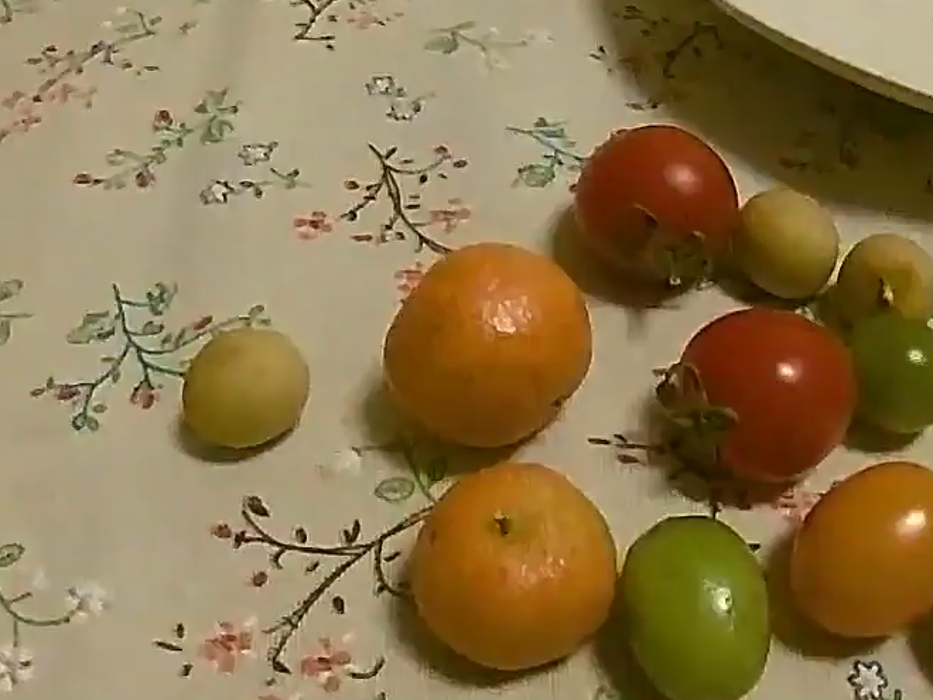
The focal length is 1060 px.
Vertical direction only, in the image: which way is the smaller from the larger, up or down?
down
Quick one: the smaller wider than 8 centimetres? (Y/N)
N
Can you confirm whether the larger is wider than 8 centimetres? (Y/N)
N
